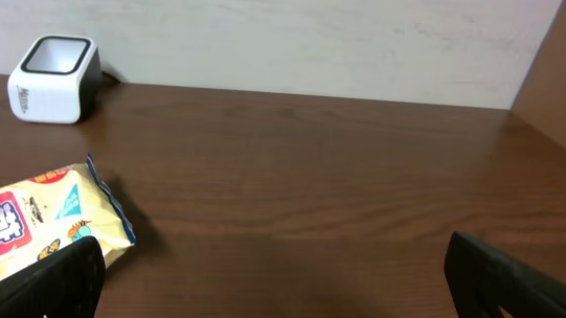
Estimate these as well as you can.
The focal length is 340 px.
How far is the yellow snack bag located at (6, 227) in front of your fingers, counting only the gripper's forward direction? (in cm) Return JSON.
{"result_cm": 11.2}
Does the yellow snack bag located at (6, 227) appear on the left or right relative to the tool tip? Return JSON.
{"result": "left"}
